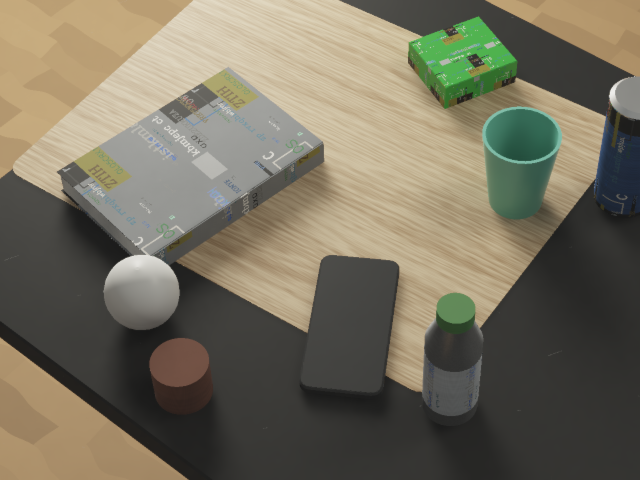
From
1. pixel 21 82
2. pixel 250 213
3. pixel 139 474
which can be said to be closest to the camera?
pixel 250 213

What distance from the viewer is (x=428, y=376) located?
119.6cm

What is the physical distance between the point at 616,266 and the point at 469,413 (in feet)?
0.703

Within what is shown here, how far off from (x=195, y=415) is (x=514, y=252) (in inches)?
12.82

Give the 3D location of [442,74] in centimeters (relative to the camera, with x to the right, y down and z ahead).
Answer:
(11.9, -16.1, 145.7)

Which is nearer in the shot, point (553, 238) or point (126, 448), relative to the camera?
point (553, 238)

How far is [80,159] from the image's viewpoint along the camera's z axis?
4.596 ft

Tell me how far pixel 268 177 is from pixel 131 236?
0.455 ft

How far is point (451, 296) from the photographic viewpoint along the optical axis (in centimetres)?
115.5

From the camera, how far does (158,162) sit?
1.396 m

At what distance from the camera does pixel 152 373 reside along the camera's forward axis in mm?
1225

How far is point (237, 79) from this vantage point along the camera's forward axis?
146.5cm

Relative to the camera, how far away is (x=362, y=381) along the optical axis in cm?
125.2

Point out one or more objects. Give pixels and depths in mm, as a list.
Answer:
- book (191, 168): 1390 mm
- bottle (452, 362): 1163 mm

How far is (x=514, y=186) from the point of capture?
1331 mm

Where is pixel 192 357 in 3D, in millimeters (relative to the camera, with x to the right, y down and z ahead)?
(-105, 97, 1234)

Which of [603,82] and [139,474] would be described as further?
[139,474]

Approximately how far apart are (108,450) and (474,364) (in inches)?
44.02
